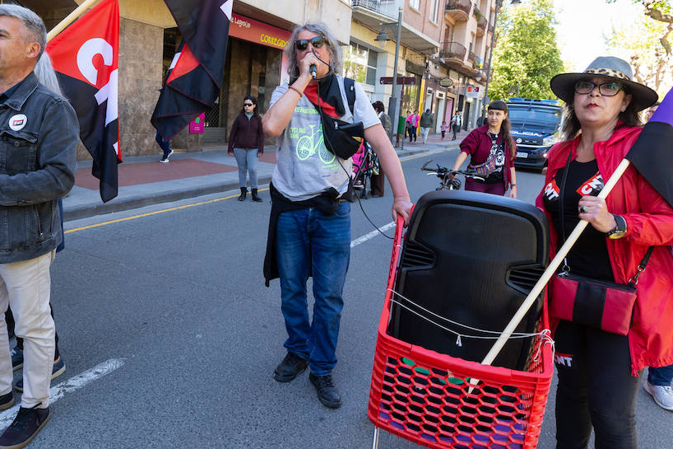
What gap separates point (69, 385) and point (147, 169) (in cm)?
929

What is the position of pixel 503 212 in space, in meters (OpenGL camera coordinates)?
(0.60, 0.05, -2.22)

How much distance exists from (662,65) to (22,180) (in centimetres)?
3232

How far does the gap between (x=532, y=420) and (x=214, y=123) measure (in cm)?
1850

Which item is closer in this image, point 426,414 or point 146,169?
point 426,414

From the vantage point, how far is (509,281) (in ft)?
7.51

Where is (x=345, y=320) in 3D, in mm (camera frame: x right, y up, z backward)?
(56, -791, -4768)

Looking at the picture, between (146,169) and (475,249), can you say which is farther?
(146,169)

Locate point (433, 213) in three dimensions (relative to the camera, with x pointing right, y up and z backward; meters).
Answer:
(0.37, 0.04, -2.30)

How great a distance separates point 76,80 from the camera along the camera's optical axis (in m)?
3.65

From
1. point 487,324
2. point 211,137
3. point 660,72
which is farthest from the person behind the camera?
point 660,72

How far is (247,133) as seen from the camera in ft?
31.4

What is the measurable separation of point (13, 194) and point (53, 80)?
70cm

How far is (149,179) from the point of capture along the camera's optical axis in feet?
34.5

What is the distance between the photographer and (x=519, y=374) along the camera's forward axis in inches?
72.5

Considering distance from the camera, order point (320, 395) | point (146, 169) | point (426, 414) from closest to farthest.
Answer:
point (426, 414)
point (320, 395)
point (146, 169)

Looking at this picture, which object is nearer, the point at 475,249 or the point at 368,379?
the point at 475,249

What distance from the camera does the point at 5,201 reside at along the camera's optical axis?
2253 mm

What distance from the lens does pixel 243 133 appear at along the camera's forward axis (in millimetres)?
9593

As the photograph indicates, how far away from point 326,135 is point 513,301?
4.41 feet

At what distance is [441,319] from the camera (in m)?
2.37

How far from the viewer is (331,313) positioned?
3330 mm

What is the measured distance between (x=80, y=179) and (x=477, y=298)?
29.1 feet
